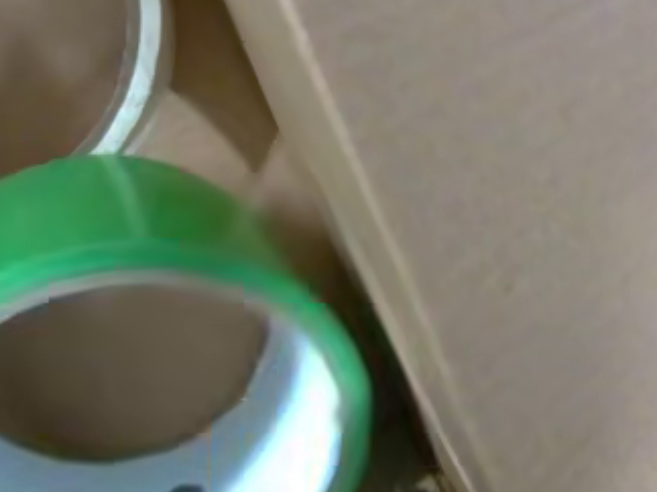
* **camera proximity the point at (x=196, y=13) vs the point at (x=180, y=224):** the point at (x=180, y=224)
* **distance the green tape roll located at (x=98, y=391) to the point at (x=155, y=259):** 2.9 in
* **range to the green tape roll located at (x=98, y=391):** 5.8 in
* **estimated depth of the point at (x=29, y=19):** 5.9 in
